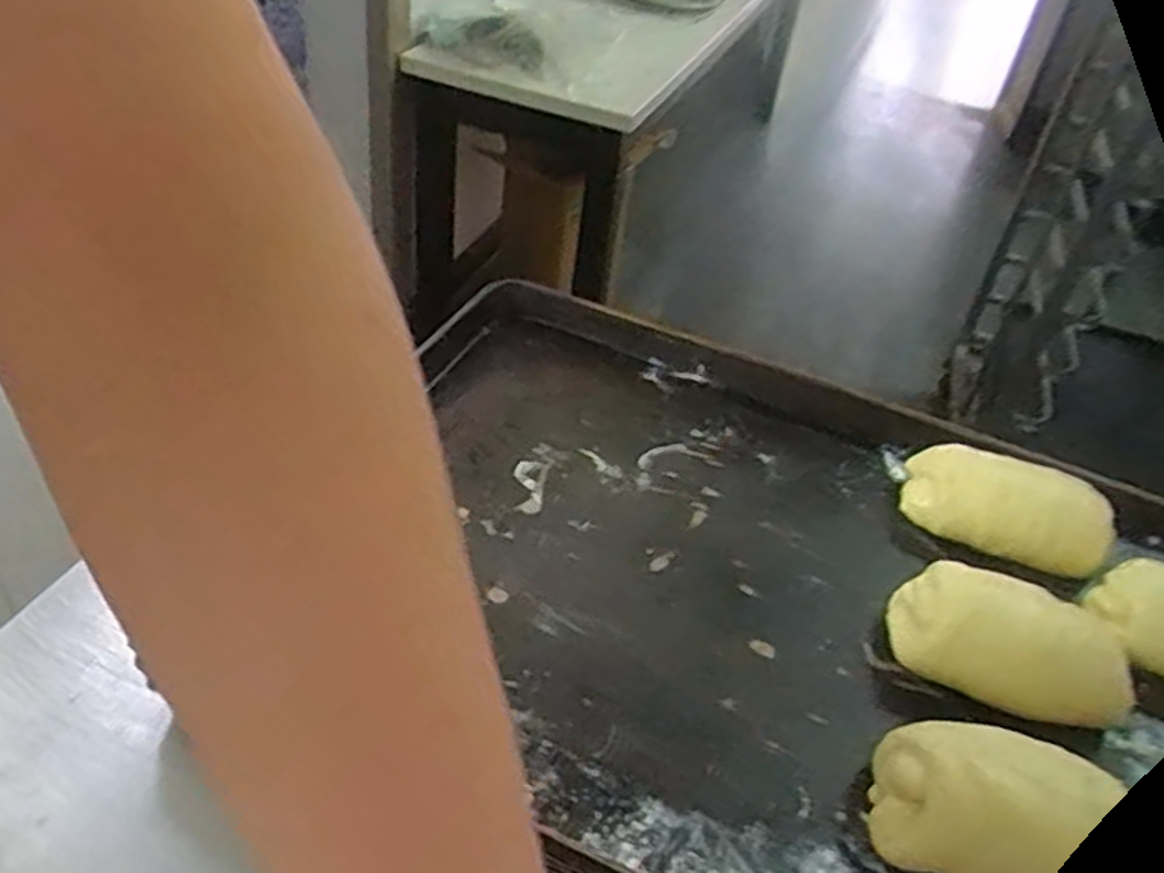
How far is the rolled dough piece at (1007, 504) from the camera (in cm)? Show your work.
Edge pixels: (902, 470), (1115, 535)
True span ~ 14.4 cm
Span in pixels = sqrt((1115 - 902)**2 + (535 - 470)**2) = 223 px
Focal length ~ 930 px
Depth = focal length * true span / span in pixels = 930 * 14.4 / 223 = 60.1 cm
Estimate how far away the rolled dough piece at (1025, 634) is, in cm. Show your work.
Edge pixels: (887, 600), (1136, 701)
True span ~ 14.7 cm
Span in pixels = sqrt((1136 - 887)**2 + (701 - 600)**2) = 269 px
Depth = focal length * true span / span in pixels = 930 * 14.7 / 269 = 50.8 cm
